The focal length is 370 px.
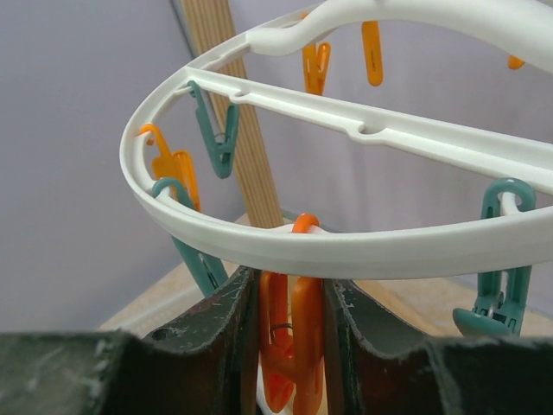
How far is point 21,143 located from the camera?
0.652m

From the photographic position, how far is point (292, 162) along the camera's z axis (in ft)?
2.683

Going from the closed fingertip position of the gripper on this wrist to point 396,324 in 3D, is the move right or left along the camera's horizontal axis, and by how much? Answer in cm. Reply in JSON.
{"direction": "right", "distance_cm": 1.8}

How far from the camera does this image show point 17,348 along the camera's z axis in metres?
0.034

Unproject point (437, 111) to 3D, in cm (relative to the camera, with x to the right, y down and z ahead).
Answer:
(22.3, -13.2, 50.2)

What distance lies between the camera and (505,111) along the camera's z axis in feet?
1.425

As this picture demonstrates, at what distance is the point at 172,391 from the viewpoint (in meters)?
0.048

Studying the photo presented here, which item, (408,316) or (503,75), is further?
(408,316)

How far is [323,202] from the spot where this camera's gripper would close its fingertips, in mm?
670

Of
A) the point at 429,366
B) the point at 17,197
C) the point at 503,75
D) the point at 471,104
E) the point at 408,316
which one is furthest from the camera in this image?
the point at 17,197

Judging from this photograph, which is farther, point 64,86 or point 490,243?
point 64,86

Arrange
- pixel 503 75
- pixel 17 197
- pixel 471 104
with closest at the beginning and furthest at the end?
pixel 503 75
pixel 471 104
pixel 17 197

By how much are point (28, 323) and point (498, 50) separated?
0.886 meters

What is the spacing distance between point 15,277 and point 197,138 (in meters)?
0.438

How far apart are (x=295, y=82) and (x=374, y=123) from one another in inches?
21.91

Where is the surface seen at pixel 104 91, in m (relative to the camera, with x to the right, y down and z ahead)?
(-0.316, -0.215, 0.715)

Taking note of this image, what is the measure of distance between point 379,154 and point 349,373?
1.937ft

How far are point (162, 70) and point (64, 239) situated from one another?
1.251 feet

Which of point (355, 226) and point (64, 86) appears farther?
point (355, 226)

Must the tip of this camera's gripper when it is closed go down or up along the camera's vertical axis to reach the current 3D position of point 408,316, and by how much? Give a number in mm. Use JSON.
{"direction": "down", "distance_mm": 138}

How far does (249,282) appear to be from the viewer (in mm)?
111

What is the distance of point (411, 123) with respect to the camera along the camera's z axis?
0.455 feet

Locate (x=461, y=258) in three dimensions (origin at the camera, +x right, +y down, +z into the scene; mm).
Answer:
(48, 13, 94)

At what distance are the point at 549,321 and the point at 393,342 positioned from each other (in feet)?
1.959

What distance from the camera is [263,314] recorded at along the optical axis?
122mm

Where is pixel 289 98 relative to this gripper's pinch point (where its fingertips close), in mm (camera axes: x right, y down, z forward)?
(0, -79, 48)

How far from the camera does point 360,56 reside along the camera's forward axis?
1.794 ft
